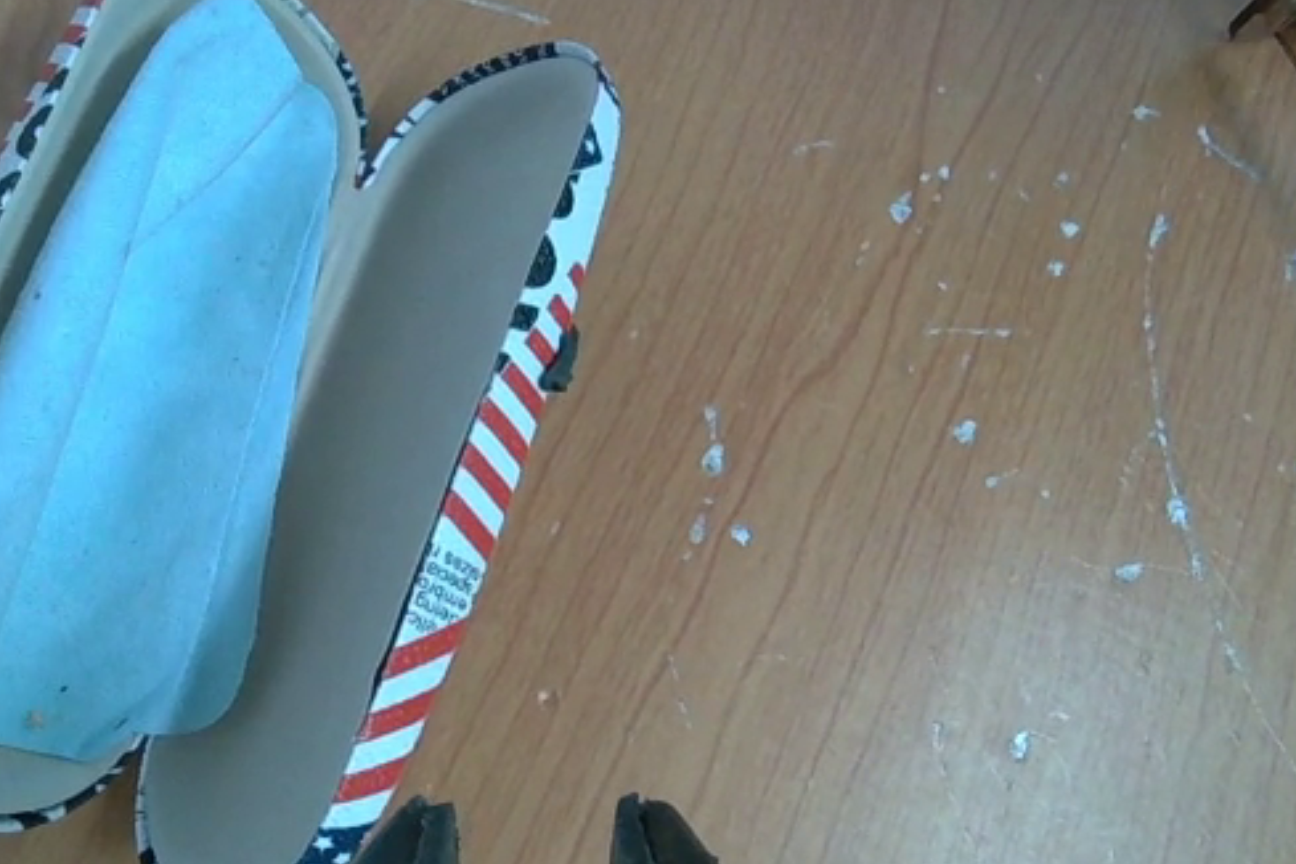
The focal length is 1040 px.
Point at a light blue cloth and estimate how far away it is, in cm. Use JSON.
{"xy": [72, 600], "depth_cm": 17.3}
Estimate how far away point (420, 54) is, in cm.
23.6
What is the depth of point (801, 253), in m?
0.236
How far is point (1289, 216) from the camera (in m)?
0.262
